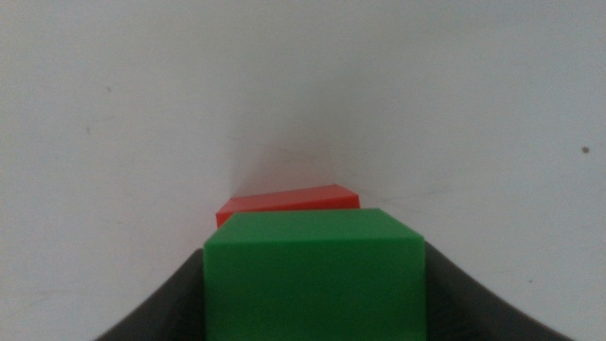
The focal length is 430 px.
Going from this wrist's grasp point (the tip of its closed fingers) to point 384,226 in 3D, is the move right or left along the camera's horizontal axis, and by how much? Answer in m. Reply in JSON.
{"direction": "right", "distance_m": 0.019}

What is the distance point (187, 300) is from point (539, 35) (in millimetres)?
200

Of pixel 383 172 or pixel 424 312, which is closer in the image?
pixel 424 312

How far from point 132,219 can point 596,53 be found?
230 millimetres

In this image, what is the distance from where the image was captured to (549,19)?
0.20 meters

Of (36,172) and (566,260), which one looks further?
(566,260)

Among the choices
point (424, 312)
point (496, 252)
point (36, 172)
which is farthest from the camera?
point (496, 252)

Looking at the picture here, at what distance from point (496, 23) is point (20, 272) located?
0.787 ft

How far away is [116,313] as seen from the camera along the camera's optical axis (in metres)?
0.19

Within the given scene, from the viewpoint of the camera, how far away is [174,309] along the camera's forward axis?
86 millimetres

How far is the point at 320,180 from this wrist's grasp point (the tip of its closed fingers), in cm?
8.1

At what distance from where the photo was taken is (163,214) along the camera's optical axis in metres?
0.19

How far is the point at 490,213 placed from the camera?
7.97 inches

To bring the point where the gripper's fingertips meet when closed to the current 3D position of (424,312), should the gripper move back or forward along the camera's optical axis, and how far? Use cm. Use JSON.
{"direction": "back", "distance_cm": 1.9}

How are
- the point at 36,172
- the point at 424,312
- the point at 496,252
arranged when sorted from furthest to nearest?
the point at 496,252 → the point at 36,172 → the point at 424,312

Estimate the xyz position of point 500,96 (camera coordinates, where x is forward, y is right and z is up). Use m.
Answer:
(0.203, 0.093, 0.035)

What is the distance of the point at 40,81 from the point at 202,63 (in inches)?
2.66

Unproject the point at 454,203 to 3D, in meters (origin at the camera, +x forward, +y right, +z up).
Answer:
(0.201, 0.071, -0.015)

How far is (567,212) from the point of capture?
0.674 feet

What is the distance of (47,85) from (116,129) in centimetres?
3.3

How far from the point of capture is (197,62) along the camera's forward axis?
7.44 inches

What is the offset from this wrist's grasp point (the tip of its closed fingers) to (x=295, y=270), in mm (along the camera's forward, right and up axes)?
(-18, -6, 7)

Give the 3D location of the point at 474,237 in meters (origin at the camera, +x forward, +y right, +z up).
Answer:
(0.202, 0.081, -0.031)

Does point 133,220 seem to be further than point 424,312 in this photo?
Yes

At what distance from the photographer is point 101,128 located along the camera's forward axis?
18.5 cm

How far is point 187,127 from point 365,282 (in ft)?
0.39

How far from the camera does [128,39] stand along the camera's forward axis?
18.6 cm
